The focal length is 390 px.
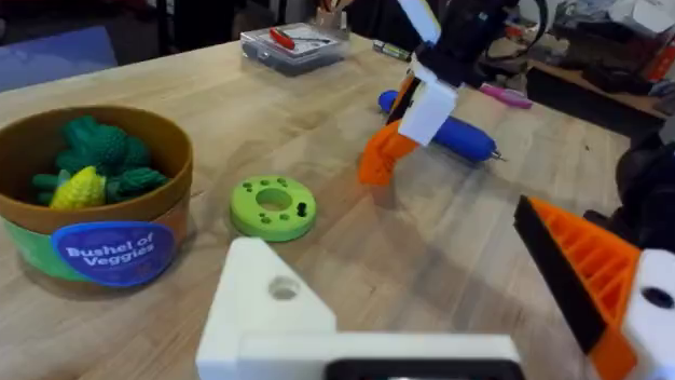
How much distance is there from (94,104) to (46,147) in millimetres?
235

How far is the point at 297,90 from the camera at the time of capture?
682 mm

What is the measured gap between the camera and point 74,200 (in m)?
0.250

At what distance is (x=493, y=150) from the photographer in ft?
1.907

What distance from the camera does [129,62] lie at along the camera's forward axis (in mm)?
2481

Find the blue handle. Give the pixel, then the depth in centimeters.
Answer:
[456, 134], 58.9 centimeters

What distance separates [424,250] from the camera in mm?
419

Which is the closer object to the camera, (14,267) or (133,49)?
(14,267)

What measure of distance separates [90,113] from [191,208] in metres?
0.124

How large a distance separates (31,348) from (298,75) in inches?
23.06

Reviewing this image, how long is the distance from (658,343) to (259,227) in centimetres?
31.8

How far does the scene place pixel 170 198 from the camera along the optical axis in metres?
0.280

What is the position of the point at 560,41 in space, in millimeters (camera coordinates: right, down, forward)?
(988, -657, 1757)

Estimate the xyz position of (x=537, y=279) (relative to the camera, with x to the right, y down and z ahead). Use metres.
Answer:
(0.212, 0.094, 0.417)

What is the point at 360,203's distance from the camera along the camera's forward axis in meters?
0.464

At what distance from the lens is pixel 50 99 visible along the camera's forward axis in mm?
507

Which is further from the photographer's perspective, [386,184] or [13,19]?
[13,19]

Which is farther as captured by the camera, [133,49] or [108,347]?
[133,49]
